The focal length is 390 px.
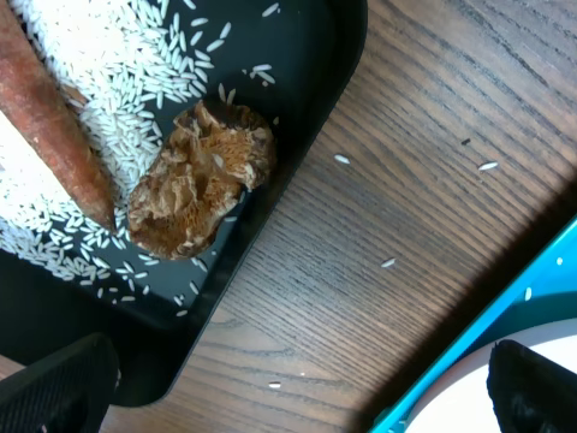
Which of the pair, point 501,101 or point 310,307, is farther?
point 310,307

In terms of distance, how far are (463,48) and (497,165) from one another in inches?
1.78

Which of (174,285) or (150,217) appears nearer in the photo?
(150,217)

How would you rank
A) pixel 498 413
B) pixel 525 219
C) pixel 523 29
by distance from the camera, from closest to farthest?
1. pixel 498 413
2. pixel 523 29
3. pixel 525 219

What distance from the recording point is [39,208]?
18.0cm

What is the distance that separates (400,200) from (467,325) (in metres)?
0.07

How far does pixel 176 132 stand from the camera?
5.57 inches

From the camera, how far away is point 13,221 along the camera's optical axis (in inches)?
7.28

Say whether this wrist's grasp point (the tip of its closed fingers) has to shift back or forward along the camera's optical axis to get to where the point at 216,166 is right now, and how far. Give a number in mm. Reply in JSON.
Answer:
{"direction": "forward", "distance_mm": 55}

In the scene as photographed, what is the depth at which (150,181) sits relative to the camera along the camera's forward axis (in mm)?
147

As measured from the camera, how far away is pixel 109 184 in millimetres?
168

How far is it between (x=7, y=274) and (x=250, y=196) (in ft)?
0.41

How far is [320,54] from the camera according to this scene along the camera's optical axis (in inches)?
5.47

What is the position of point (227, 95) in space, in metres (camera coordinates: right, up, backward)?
(-0.023, 0.046, -0.148)

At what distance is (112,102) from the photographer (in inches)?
6.09

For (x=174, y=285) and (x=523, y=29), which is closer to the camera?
(x=523, y=29)

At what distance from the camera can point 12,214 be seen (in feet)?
0.60

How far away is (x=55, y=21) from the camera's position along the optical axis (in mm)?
146

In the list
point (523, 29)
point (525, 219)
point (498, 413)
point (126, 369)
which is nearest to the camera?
point (498, 413)

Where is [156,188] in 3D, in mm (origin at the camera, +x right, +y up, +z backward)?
(-49, 10, -147)

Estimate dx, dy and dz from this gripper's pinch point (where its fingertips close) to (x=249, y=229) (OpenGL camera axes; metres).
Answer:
(-0.019, 0.029, -0.073)

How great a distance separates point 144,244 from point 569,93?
0.17 meters

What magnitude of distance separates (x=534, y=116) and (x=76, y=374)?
0.525 ft

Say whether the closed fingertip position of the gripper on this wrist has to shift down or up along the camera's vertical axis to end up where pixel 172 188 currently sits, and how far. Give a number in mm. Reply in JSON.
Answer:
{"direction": "up", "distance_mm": 44}

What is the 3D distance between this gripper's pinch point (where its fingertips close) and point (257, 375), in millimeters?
123

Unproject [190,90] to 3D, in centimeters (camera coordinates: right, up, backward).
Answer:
(-3.7, 4.8, -14.9)

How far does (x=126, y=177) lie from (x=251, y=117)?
6.6 centimetres
